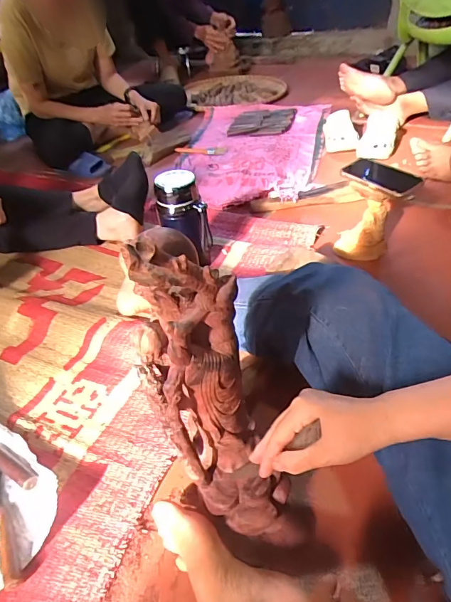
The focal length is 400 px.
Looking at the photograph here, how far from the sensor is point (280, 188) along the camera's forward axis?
1047mm

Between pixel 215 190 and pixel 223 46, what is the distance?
3.425 feet

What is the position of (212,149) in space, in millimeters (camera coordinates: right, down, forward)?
(-44, -513, 1360)

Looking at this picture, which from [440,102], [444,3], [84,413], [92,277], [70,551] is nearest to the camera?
[70,551]

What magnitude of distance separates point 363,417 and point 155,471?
0.342m

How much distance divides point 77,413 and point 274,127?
119.4cm

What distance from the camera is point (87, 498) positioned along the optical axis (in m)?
0.562

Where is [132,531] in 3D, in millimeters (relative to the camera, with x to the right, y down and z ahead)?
(-121, 299, 524)

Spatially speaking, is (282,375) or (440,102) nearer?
(282,375)

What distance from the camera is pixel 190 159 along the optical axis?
1.299 m

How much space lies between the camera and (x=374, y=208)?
32.50 inches

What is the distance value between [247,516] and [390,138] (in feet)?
3.939

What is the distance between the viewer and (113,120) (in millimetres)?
1355

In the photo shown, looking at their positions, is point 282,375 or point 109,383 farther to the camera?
point 109,383

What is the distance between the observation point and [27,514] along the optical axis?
1.801 feet

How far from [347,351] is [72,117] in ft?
4.087

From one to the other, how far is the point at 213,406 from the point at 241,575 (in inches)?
7.18

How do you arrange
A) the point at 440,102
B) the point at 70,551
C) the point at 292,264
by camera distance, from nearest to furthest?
the point at 70,551 < the point at 292,264 < the point at 440,102

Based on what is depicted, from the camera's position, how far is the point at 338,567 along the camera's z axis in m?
0.477

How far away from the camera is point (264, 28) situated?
2.165 metres

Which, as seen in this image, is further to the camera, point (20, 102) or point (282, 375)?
point (20, 102)

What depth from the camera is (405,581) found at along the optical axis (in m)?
0.465

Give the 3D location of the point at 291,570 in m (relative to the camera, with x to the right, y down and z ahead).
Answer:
(0.078, 0.318, 0.476)
